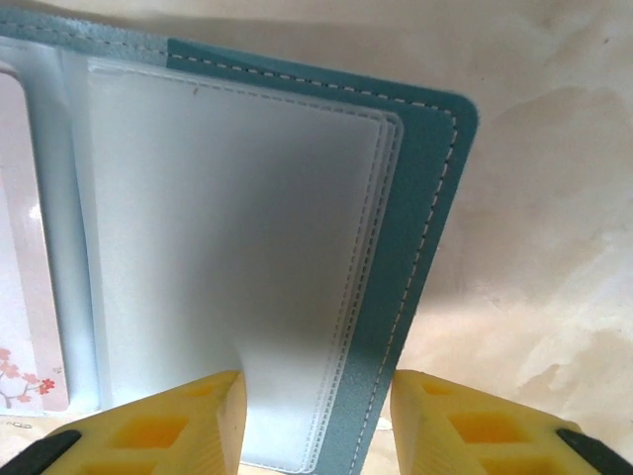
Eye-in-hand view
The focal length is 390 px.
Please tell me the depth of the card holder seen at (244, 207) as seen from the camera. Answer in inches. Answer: 3
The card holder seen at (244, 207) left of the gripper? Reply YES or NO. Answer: YES
